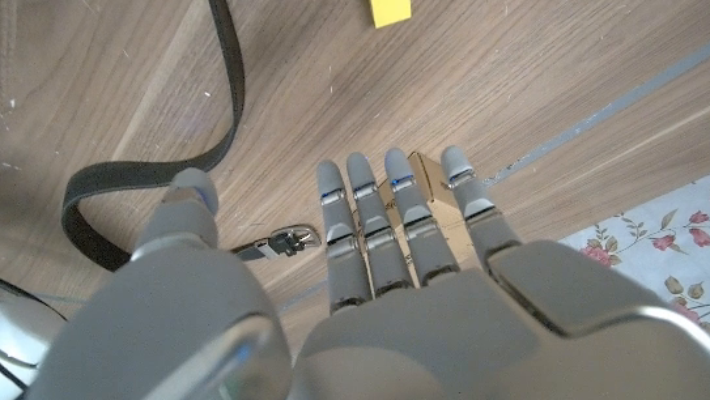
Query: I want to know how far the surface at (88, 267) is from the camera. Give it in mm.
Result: 439 mm
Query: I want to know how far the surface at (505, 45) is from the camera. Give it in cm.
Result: 26.5 cm
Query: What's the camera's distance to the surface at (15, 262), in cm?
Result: 41.4 cm
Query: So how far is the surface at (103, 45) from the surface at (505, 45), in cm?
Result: 32.9 cm
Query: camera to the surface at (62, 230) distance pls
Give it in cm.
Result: 37.6 cm
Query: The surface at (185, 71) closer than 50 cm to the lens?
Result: yes
